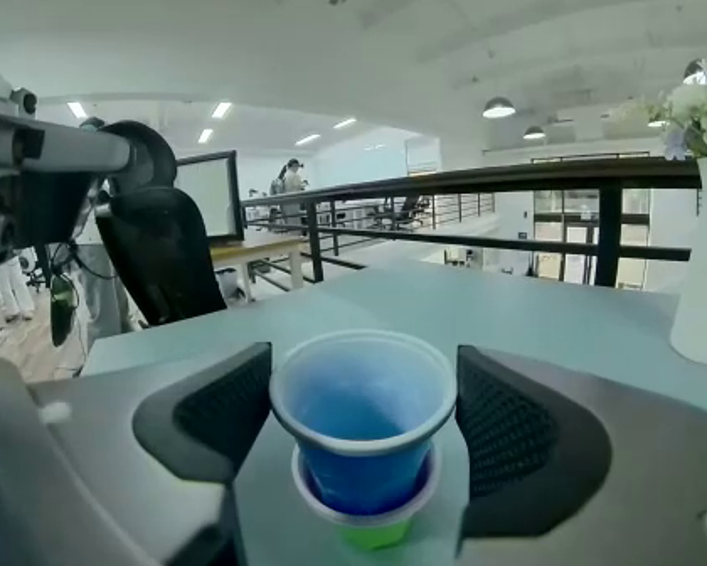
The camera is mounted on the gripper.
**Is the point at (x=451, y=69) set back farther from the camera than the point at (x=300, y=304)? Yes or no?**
Yes.

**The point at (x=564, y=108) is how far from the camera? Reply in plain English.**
347 centimetres or so.

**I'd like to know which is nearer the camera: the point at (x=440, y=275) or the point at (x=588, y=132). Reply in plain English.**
The point at (x=440, y=275) sits closer.

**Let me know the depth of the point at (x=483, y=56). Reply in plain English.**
292 centimetres.

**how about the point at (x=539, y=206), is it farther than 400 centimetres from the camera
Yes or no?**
Yes.

